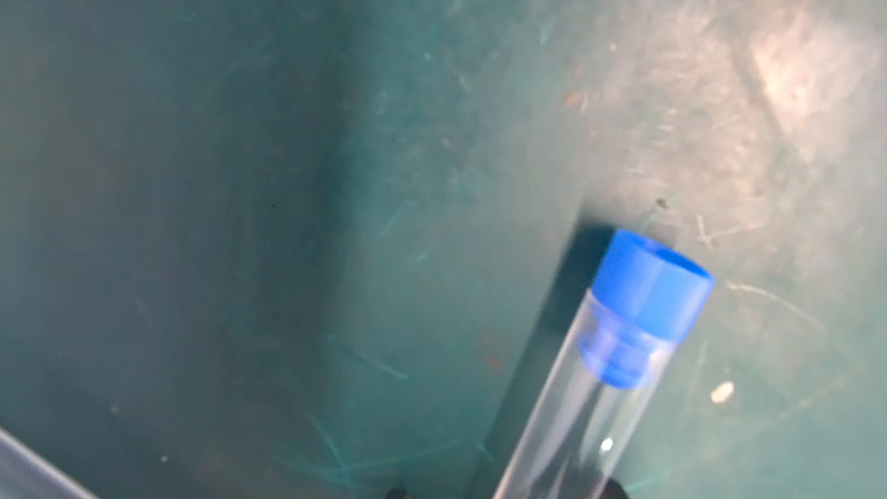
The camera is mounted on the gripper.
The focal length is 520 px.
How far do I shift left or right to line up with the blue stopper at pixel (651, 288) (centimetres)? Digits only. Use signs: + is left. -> -2.1
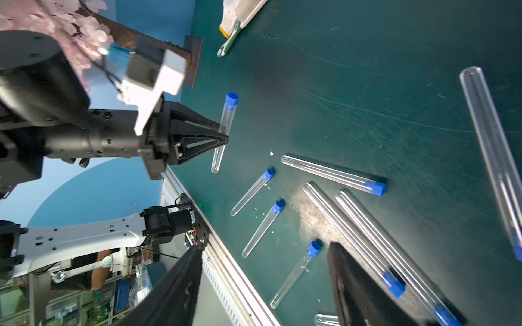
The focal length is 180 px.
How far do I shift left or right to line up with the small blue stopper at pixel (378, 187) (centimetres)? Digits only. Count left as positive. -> -14.0
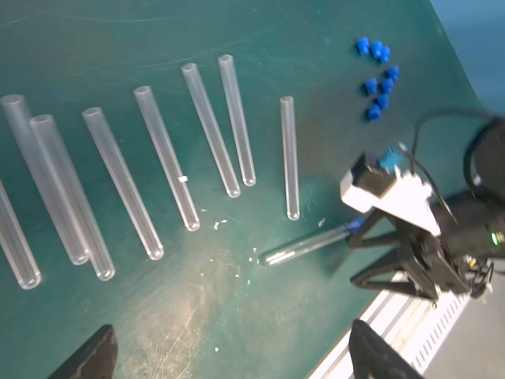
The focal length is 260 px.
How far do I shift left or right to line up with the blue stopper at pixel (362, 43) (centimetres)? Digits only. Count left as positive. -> -20.4
